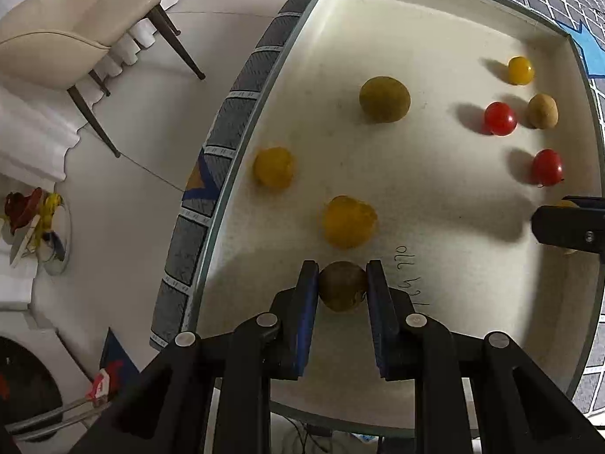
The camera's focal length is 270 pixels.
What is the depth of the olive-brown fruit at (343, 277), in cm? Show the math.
Actual size ≈ 2.2 cm
Edges: (343, 260), (343, 311)
Apparent size = 311 - 260 = 51 px
Depth = focal length × actual size / apparent size = 270 × 2.2 / 51 = 11.6 cm
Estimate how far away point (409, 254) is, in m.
0.133
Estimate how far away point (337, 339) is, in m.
0.123
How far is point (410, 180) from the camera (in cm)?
14.2
